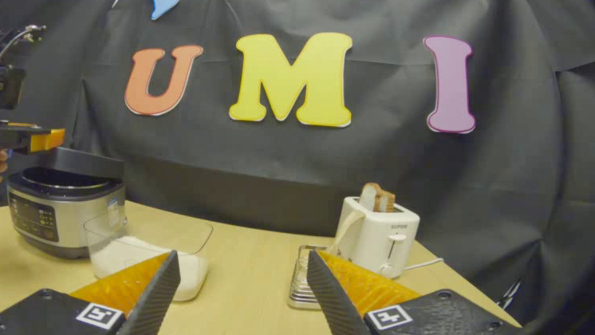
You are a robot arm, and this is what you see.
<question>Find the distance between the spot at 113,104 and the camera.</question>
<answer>74.1 centimetres</answer>
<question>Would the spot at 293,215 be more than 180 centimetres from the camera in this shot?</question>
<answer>no</answer>
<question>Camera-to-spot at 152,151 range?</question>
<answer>74.5 centimetres</answer>
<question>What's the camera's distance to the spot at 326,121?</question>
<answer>70.4 centimetres</answer>
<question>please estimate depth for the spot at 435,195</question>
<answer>67.5 centimetres</answer>
